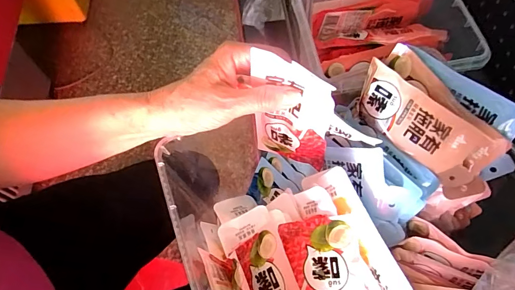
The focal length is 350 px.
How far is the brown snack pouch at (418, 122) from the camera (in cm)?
33.2
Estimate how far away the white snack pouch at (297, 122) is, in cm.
31.1
